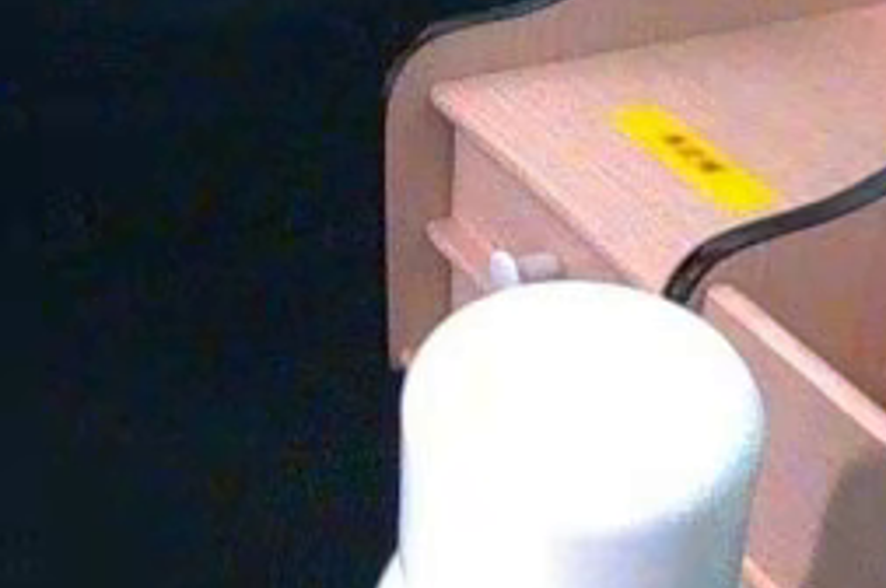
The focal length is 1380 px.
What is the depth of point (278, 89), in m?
0.519
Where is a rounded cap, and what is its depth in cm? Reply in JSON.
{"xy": [579, 418], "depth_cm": 13.3}
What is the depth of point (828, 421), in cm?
22.5
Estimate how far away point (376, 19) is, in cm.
58.0
